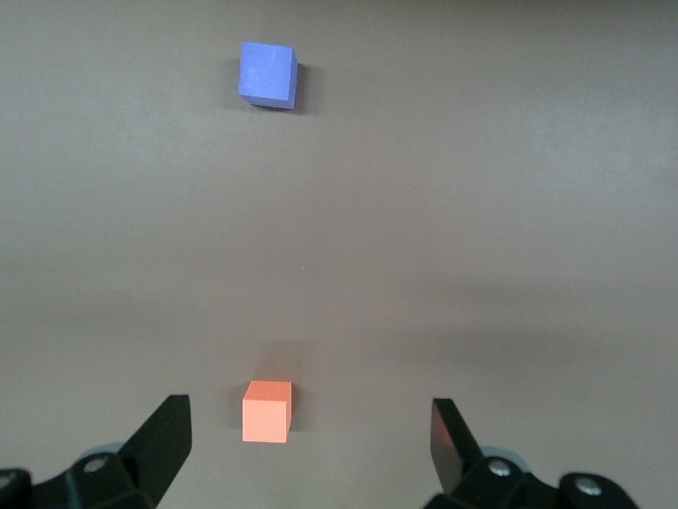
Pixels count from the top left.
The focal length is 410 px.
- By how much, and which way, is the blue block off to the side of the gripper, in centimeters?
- Something like 7.1 cm to the left.
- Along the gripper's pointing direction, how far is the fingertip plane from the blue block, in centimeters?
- 34.8 cm.
